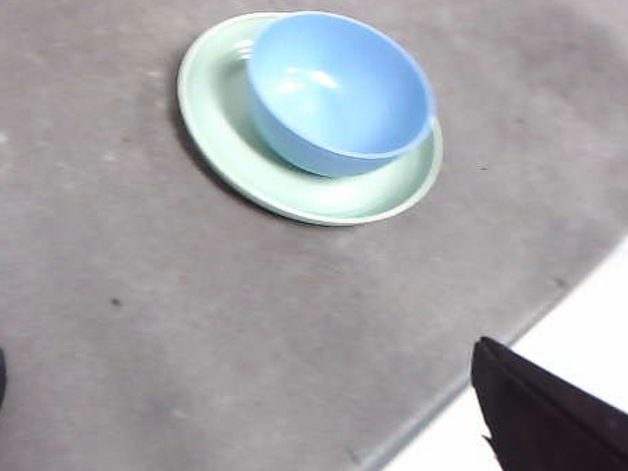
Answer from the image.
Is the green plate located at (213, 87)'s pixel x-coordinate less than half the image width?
yes
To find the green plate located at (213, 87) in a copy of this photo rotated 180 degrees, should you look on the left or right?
right
